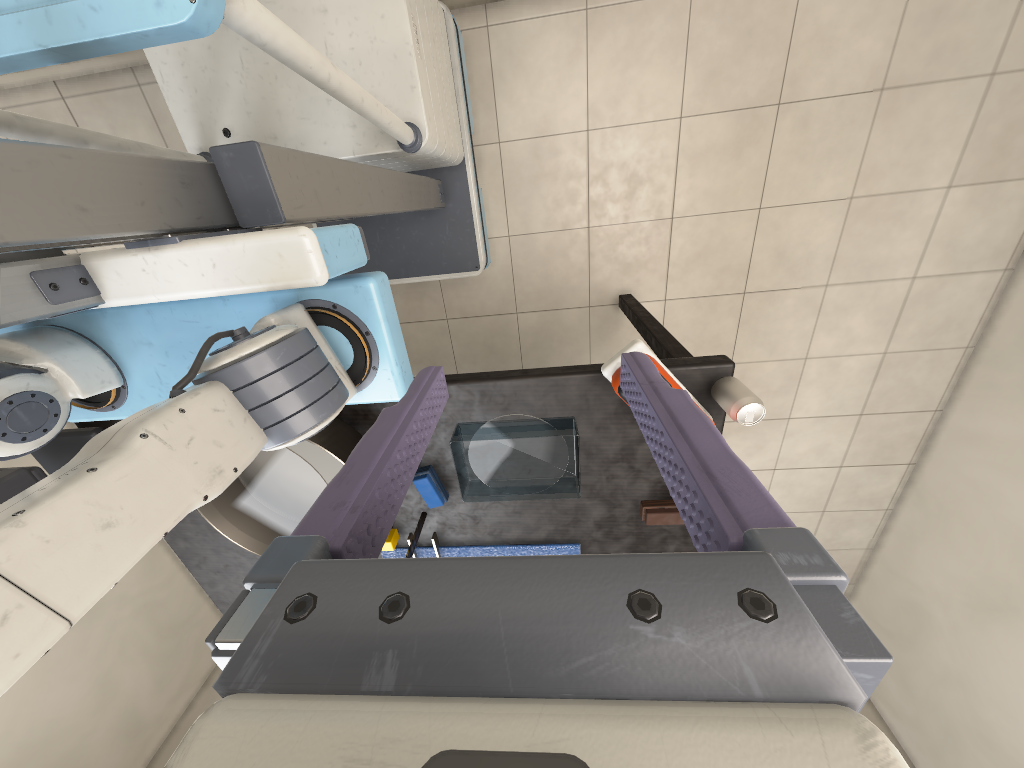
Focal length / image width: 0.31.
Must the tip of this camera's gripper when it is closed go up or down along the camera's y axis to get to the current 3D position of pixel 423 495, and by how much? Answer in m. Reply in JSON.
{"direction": "down", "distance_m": 0.282}

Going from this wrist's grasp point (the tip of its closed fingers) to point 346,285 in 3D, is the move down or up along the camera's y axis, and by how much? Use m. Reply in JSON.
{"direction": "up", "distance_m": 0.112}

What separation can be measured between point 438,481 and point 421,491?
4.7 centimetres

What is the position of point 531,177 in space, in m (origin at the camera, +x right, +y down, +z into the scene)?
(0.069, -0.732, 1.275)

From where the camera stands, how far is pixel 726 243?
1.33 m

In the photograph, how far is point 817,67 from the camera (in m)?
1.10

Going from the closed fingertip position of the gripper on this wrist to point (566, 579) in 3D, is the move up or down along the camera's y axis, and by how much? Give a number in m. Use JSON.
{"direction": "down", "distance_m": 0.034}

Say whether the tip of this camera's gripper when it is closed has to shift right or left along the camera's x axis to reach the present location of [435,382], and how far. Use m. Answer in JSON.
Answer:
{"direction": "left", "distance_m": 0.042}

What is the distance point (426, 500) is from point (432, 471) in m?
0.08

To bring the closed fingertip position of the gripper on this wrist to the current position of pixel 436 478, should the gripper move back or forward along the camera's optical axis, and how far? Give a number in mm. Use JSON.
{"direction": "forward", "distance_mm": 739}

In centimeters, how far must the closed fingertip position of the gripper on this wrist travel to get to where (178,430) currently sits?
26.7

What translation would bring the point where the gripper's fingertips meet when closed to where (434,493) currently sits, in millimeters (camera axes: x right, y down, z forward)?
(-201, 276, 725)

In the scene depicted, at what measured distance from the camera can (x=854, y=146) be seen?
1180mm

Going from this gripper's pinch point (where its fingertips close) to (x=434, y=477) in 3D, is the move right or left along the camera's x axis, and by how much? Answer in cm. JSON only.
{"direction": "left", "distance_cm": 20.3}

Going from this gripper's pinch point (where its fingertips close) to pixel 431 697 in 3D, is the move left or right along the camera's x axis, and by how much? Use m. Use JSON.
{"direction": "left", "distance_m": 0.019}

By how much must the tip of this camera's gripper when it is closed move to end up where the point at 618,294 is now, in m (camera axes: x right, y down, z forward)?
(0.418, -0.355, 1.274)

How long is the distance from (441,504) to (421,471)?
0.330ft

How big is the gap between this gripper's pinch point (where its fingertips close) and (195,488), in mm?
261

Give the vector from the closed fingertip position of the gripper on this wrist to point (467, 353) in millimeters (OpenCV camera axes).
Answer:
(-207, -132, 1432)

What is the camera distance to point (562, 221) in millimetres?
1334
